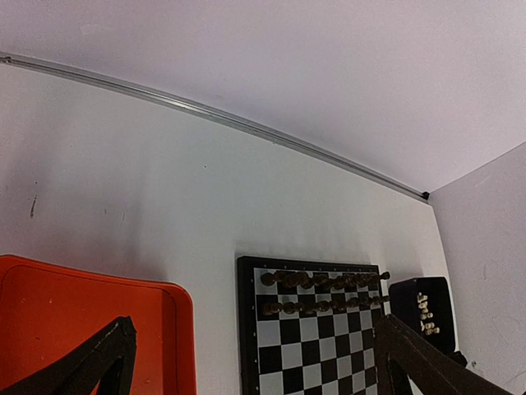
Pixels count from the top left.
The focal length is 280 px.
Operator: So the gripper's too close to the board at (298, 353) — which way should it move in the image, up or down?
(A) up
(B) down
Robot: A
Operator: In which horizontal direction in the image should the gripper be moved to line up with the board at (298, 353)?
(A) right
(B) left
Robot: A
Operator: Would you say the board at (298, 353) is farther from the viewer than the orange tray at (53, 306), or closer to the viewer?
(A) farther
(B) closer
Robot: A
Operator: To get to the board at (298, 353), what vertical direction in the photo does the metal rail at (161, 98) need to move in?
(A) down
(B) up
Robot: A
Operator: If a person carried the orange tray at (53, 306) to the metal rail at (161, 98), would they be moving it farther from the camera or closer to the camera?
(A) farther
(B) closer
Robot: A
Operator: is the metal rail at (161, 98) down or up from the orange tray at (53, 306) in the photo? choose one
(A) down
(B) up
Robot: B
